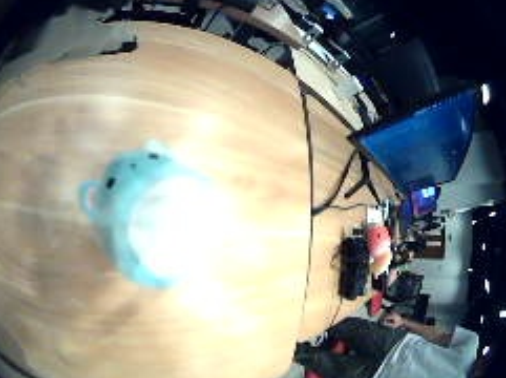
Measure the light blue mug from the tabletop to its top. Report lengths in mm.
It's 89 mm tall.
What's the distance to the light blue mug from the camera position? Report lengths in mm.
Around 86 mm.
